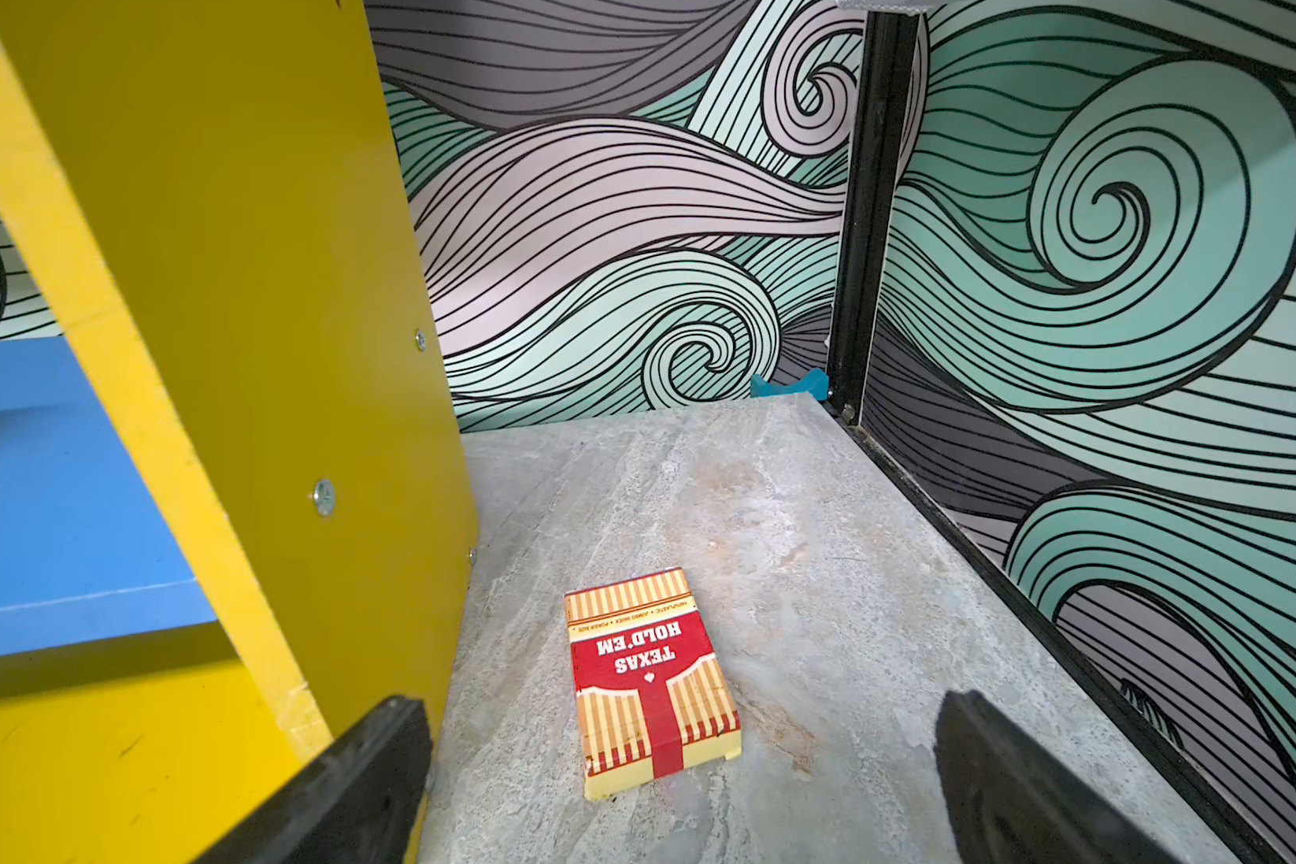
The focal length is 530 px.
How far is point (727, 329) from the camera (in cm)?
52.6
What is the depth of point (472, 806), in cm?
21.4
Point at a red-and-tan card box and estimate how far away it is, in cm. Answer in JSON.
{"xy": [655, 705], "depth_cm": 22.7}
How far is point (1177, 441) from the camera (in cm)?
26.8
